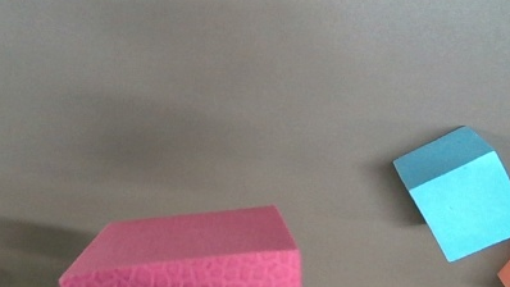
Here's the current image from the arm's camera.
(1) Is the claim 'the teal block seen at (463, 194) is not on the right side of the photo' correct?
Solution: no
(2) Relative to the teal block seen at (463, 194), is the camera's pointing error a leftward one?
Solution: yes
